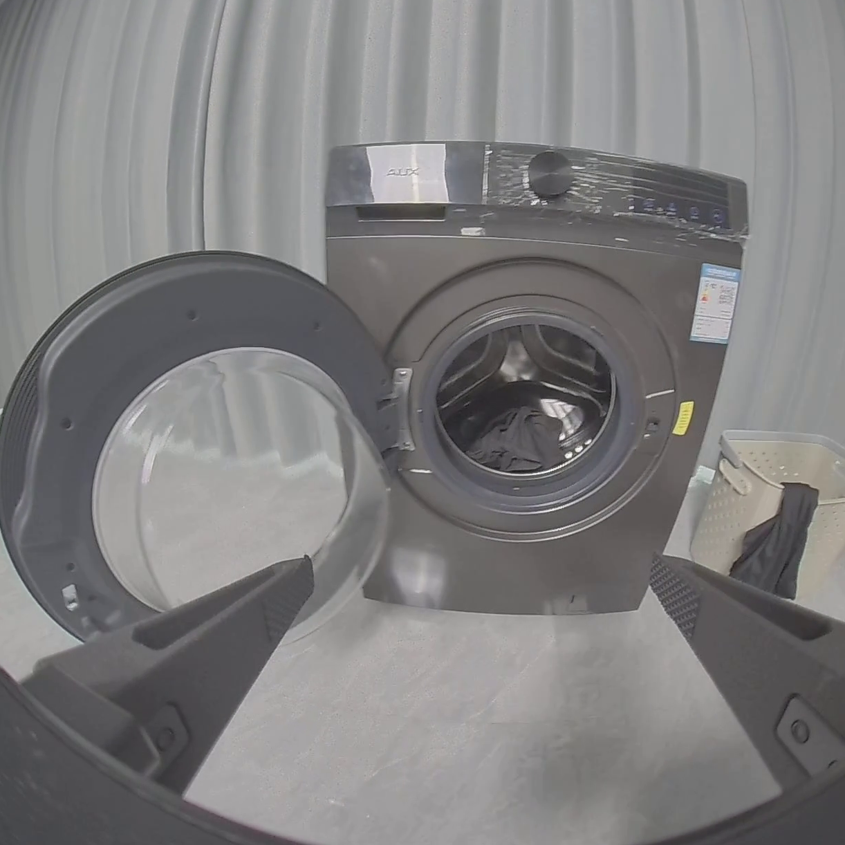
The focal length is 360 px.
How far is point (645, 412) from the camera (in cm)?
51.2
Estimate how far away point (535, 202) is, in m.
0.411
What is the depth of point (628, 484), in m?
0.554
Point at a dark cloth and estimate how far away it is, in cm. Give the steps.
Pixel: (523, 438)
Edges: (475, 439), (559, 439)
Apparent size = 559 - 475 = 84 px
Actual size ≈ 17.3 cm
Depth = focal length * actual size / apparent size = 360 * 17.3 / 84 = 74.1 cm
